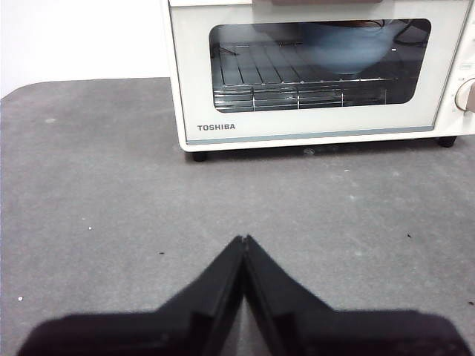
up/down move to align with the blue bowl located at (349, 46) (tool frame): up: 8cm
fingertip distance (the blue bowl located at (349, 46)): 28cm
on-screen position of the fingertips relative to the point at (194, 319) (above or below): above
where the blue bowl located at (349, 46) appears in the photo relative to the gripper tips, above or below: above
